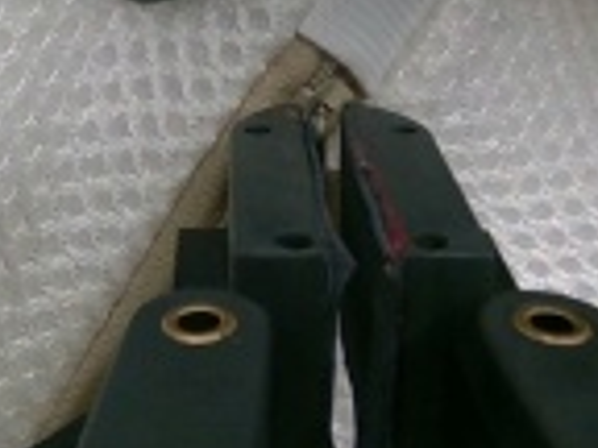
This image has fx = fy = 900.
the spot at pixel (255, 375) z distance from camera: 0.069 m
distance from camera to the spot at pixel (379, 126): 0.101 m
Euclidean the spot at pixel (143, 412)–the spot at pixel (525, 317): 0.033 m
